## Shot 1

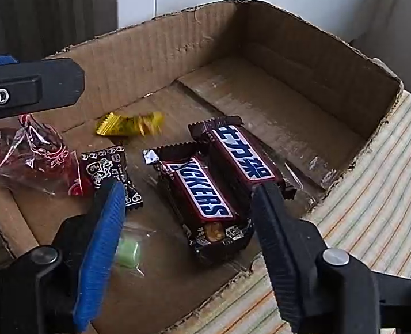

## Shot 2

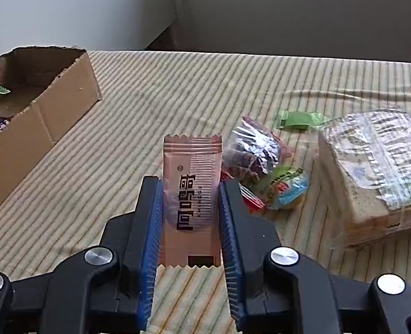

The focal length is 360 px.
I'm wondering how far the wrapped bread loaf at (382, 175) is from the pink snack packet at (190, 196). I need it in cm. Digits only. 15.7
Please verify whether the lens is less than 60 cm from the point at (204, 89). Yep.
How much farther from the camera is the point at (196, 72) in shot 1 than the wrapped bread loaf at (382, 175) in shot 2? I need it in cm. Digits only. 8.0
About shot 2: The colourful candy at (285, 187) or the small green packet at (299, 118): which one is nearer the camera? colourful candy
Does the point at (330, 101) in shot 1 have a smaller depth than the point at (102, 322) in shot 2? Nope.
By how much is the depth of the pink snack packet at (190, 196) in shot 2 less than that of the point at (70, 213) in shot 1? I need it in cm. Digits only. 7.5
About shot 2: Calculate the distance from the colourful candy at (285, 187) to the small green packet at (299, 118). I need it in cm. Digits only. 10.3
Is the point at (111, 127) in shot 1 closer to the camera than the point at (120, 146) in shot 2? Yep.
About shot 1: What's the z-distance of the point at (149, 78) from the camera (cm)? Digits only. 27.0
